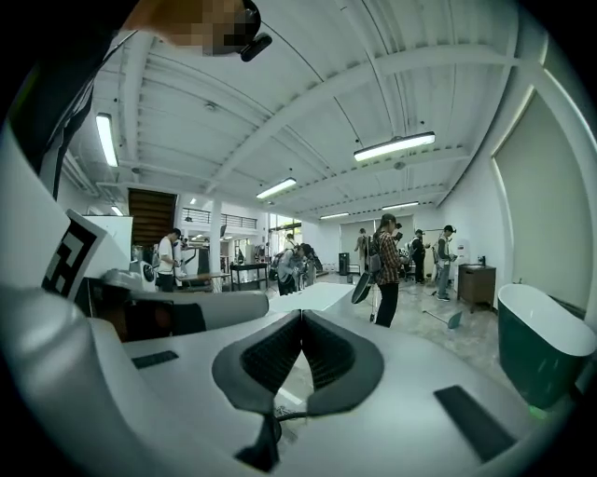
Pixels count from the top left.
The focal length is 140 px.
**depth from camera for the spot at (308, 159)
Reply in plain English.**
Roughly 2.50m.

**Which is the closer of the two, the spot at (400, 166) or the spot at (299, 173)? Reply in plain English.**
Closer: the spot at (400, 166)

**Can you tell how far the spot at (308, 302) is from the camera? Reply in plain English.**
1.71m or so.

